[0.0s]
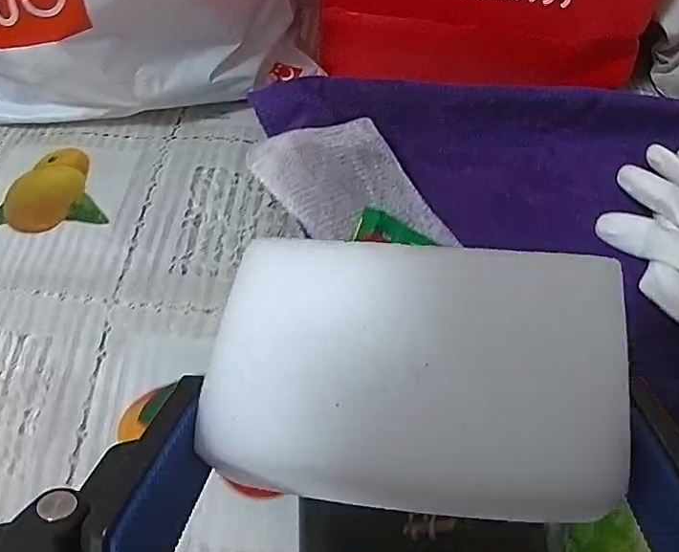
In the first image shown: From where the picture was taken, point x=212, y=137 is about thirty-five centimetres away.
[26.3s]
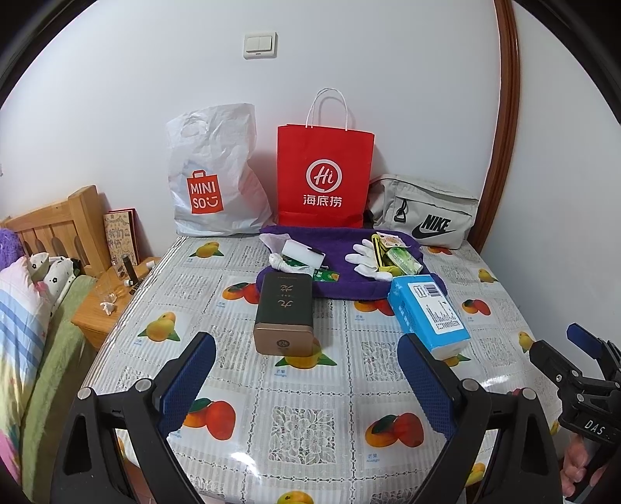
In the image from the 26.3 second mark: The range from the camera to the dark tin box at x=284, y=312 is thirty-two centimetres.
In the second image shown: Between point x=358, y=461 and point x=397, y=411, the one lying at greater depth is point x=397, y=411.
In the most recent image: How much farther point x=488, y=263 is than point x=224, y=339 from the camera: thirty-six centimetres.
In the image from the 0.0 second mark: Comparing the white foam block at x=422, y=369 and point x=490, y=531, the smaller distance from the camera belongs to the white foam block at x=422, y=369.
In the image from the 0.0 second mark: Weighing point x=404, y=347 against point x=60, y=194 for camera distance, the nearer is point x=404, y=347.
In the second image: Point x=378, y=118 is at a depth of fifty-six centimetres.
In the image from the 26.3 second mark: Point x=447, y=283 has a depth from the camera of fifty centimetres.
